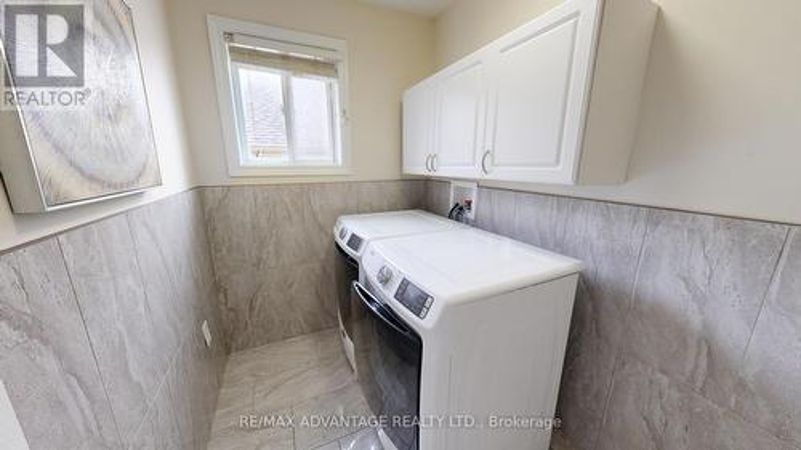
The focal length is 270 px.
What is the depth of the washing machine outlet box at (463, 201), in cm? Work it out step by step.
Opposite edges: (463, 181), (463, 221)
Physical span ≈ 28.4 cm
Apparent span = 221 - 181 = 40 px
Depth = focal length × physical span / apparent span = 270 × 28.4 / 40 = 191.7 cm
